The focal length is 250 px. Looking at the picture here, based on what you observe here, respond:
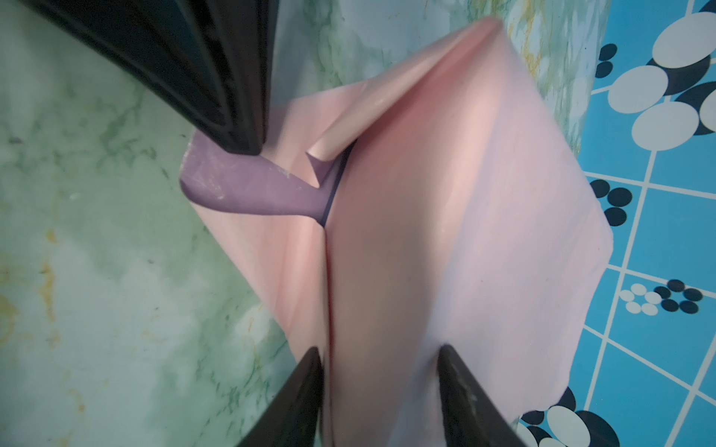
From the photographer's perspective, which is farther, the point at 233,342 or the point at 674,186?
the point at 674,186

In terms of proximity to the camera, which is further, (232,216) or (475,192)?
(232,216)

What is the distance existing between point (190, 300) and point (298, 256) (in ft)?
0.15

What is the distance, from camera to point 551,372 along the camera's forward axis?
167 mm

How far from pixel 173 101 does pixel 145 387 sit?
0.353ft

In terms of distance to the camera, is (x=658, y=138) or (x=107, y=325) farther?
(x=658, y=138)

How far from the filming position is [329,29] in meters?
0.12

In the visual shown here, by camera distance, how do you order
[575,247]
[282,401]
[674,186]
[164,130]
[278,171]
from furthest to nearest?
[674,186] > [575,247] > [278,171] > [164,130] > [282,401]

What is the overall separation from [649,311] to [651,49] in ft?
1.05

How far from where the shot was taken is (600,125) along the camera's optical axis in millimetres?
359

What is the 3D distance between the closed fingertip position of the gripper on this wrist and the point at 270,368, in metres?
0.07

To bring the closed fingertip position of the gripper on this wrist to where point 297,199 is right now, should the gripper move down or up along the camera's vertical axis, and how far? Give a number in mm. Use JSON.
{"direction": "up", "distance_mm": 59}

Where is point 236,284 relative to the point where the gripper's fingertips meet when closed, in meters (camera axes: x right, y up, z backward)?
(-0.065, 0.021, -0.022)

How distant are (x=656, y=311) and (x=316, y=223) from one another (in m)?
0.45

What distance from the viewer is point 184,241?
101mm

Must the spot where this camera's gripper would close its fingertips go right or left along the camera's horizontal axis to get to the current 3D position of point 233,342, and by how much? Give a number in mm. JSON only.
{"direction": "left", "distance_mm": 69}

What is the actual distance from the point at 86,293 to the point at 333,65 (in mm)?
130

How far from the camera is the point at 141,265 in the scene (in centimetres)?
9.4

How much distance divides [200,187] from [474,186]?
104 millimetres

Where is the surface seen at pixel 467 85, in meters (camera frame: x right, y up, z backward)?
(0.025, 0.036, -0.073)

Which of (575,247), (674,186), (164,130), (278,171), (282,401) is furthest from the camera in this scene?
(674,186)

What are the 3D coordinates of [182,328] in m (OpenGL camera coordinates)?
(-0.084, -0.045, -0.106)

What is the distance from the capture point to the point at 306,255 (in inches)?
4.57

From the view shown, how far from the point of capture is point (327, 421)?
84 mm

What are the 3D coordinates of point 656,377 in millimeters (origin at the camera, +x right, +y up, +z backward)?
(355, -195, -318)

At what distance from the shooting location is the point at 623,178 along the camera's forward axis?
1.122 ft

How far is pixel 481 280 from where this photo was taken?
94 millimetres
